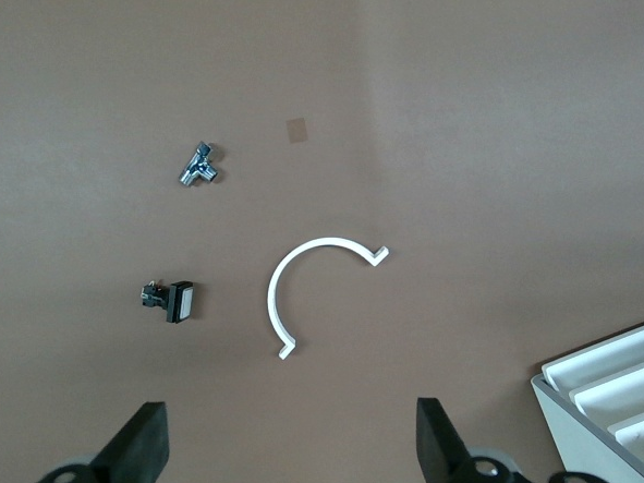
If I'm looking through this camera, how far away is the surface at 614,158, in m? -> 0.544
If I'm looking through this camera, how far away is the surface at 269,109, in m? -> 0.538
If I'm looking through this camera, how far away is the surface at 182,272, in m? -> 0.557
If I'm looking through this camera, how far away is the surface at 70,226, in m? -> 0.552
If I'm looking through this camera, how far away is the surface at 418,331, in m? -> 0.565
